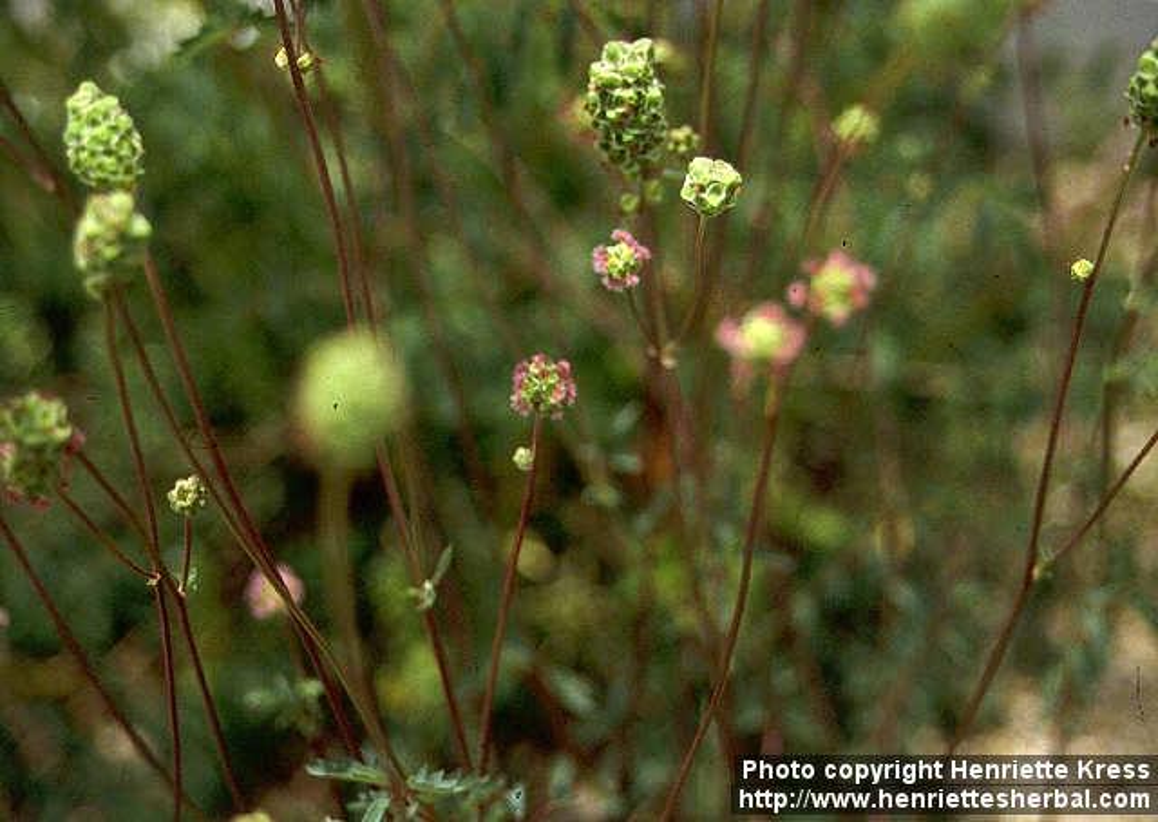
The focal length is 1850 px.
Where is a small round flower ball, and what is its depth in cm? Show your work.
Pixel: (350, 399)
Edges: (337, 468), (362, 330)
Size in pixels = √((362 - 337)² + (468 - 330)²) = 140 px
Physical size ≈ 1.5 cm
Depth = focal length × physical size / size in pixels = 1850 × 1.5 / 140 = 19.8 cm
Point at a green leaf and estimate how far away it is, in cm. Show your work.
Pixel: (346, 772)
Edges: (306, 766), (386, 777)
Size in pixels = √((386 - 306)² + (777 - 766)²) = 81 px
Physical size ≈ 1.1 cm
Depth = focal length × physical size / size in pixels = 1850 × 1.1 / 81 = 25.1 cm
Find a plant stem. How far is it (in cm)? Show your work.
Pixel: (1046, 464)
Edges: (954, 746), (1144, 133)
Size in pixels = √((1144 - 954)² + (746 - 133)²) = 642 px
Physical size ≈ 9.6 cm
Depth = focal length × physical size / size in pixels = 1850 × 9.6 / 642 = 27.7 cm
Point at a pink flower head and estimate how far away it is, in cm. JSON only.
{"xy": [760, 341], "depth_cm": 20.9}
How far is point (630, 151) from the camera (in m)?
0.249
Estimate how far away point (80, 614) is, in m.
0.360
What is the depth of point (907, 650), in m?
0.349
